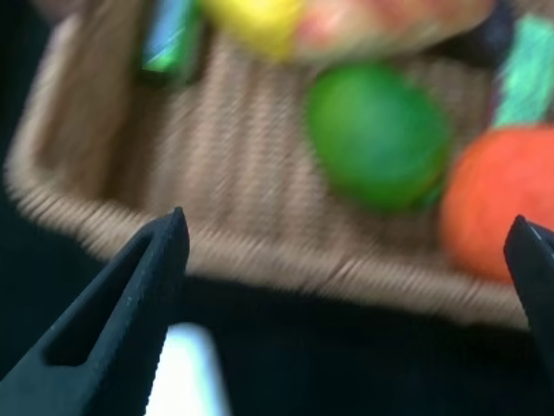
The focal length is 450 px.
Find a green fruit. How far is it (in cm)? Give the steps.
Position in the image: (378, 128)
Edges: (379, 64), (379, 209)
Apparent span = 209 - 64 = 145 px
Real span ≈ 6.7 cm
Depth = focal length * real span / apparent span = 450 * 6.7 / 145 = 20.8 cm
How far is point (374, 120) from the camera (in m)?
0.193
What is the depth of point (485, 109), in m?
0.270
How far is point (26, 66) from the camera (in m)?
0.251
